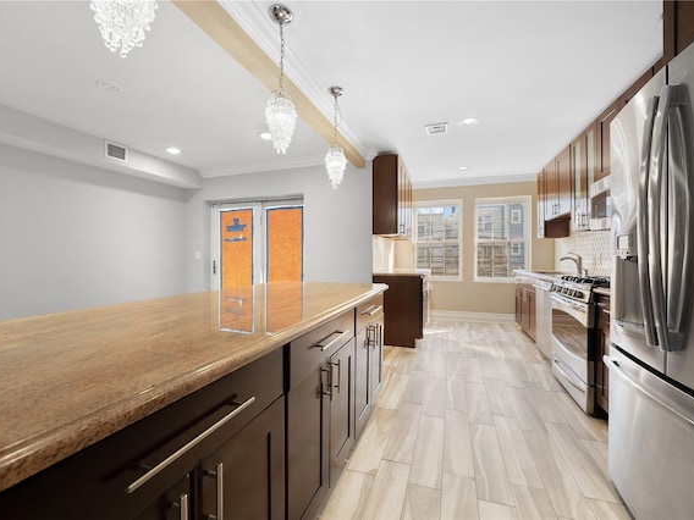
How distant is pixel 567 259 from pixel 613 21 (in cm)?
319

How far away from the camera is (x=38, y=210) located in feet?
11.2

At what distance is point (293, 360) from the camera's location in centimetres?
106

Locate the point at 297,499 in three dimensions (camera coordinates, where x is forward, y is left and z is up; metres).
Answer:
(1.11, 0.17, -0.84)

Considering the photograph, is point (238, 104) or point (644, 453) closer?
point (644, 453)

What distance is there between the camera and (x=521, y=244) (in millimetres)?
5371

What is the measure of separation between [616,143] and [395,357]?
111 inches

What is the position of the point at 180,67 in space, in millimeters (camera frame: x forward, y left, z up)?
(2321, 1199, 1390)

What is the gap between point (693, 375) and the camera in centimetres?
98

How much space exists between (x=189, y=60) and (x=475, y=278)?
200 inches

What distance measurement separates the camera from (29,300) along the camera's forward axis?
11.1 feet

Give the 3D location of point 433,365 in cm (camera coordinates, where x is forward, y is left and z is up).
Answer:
(329, -92, -112)

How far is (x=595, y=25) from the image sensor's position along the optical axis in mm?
1828

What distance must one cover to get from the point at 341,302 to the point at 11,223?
3713 millimetres

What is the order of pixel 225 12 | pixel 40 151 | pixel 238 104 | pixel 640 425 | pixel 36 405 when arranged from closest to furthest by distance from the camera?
pixel 36 405
pixel 640 425
pixel 225 12
pixel 238 104
pixel 40 151

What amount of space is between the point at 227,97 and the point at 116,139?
190cm

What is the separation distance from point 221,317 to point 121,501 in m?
0.66

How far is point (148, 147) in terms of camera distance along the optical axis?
12.9 feet

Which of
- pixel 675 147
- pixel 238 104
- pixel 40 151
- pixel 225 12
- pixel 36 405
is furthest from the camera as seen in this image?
pixel 40 151

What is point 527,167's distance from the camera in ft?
15.6

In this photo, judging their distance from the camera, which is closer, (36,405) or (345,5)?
(36,405)

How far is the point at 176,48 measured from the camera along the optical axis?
2111 mm

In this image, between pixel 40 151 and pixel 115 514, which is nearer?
pixel 115 514
